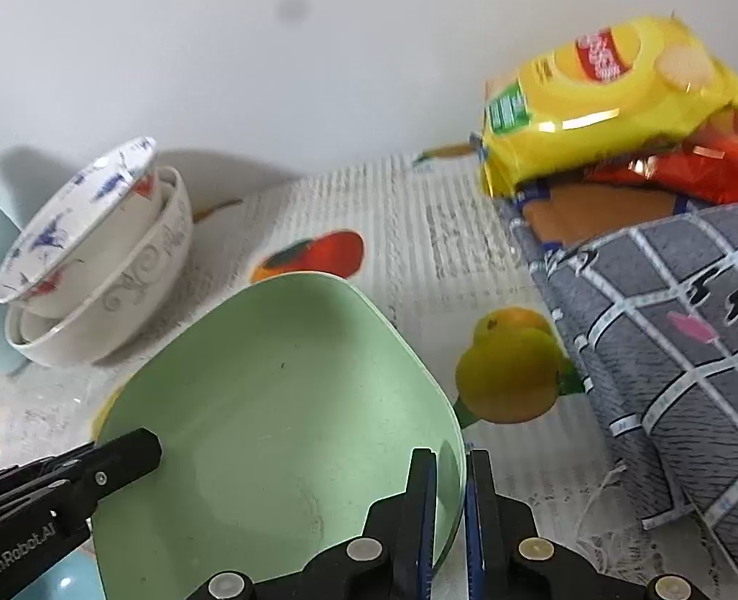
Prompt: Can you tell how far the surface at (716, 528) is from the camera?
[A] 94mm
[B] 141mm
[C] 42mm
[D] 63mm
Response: A

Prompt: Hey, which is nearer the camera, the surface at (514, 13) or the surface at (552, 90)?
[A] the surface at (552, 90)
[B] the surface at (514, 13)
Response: A

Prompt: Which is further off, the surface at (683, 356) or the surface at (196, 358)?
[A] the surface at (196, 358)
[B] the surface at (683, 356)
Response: A

